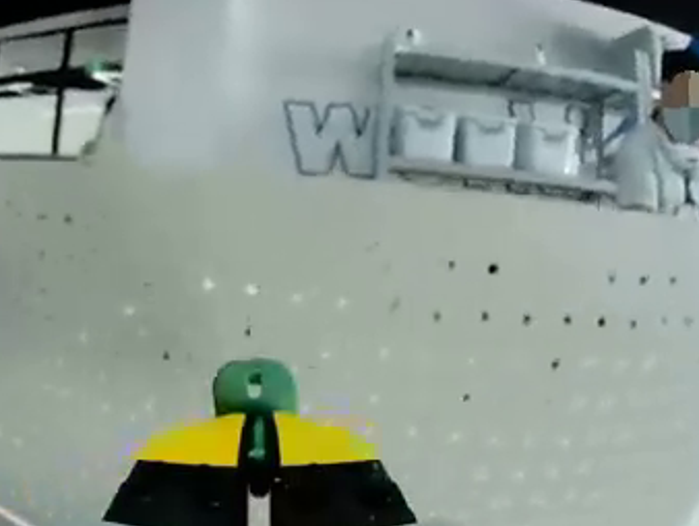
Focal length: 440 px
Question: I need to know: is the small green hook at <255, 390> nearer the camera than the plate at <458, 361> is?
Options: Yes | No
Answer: Yes

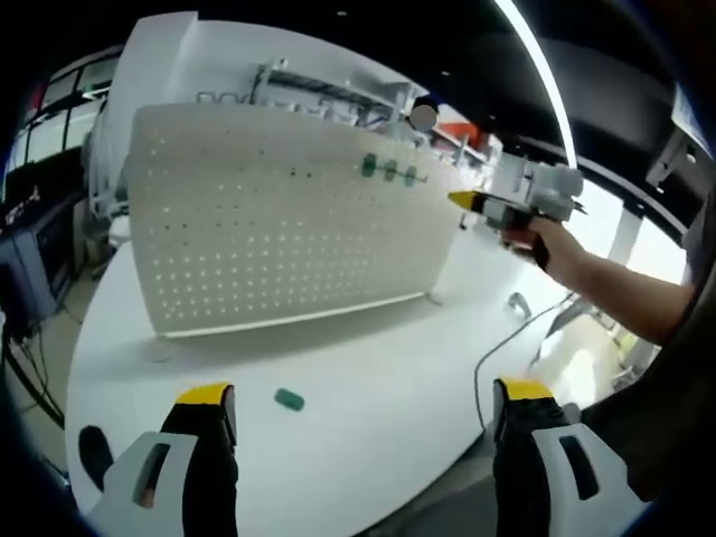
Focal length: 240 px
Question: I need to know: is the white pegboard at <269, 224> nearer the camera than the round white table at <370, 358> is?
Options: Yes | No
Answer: Yes

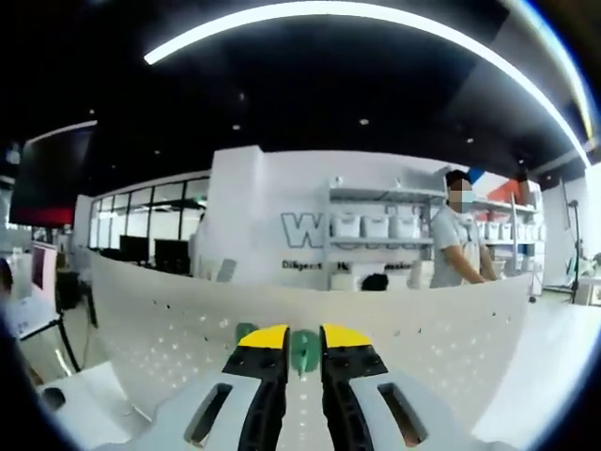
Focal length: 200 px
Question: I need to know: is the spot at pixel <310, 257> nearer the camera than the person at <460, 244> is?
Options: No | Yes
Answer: No

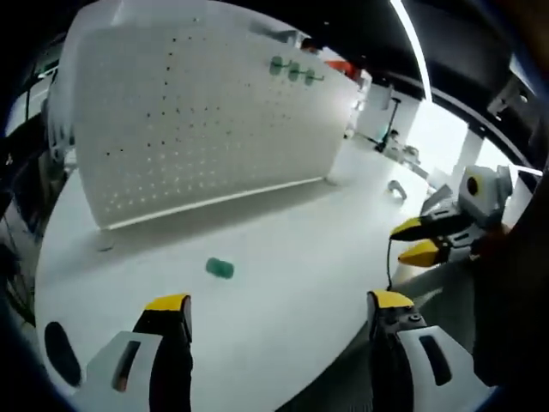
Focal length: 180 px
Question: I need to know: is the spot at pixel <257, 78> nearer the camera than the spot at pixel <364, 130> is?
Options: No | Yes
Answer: Yes

